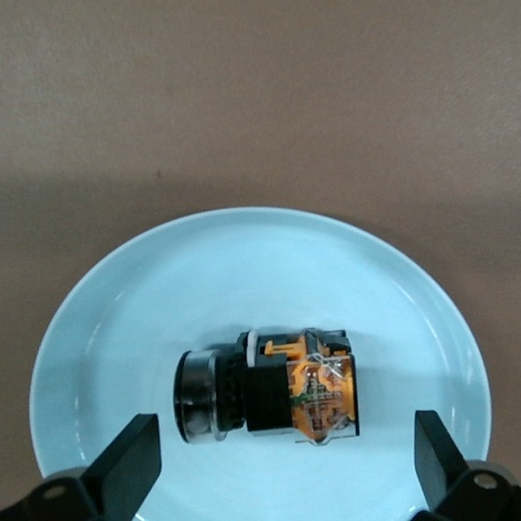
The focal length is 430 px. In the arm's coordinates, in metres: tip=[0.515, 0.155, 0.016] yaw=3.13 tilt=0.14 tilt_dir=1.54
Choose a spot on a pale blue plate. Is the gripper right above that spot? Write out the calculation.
Pale blue plate: pixel (205, 278)
Going straight down, the gripper lands at: (289, 421)
Gap right in the picture ≈ -0.035 m
Gap up in the picture ≈ 0.050 m
Picture right, in the arm's axes = (cos(yaw), sin(yaw)) = (cos(3.13), sin(3.13)) = (-1.000, 0.012)
Picture up, in the arm's axes = (-sin(yaw), cos(yaw)) = (-0.012, -1.000)
Move = gap right × picture right + gap up × picture up = -0.035 × (-1.000, 0.012) + 0.050 × (-0.012, -1.000) = (0.034, -0.050) m
Goal = tip + move = (0.515, 0.155) + (0.034, -0.050) = (0.549, 0.105) m
Length of the move = √(0.034² + (-0.050)²) = 0.060 m
Lined up (within 0.02 m)? 0.060 ≥ 0.02, so no
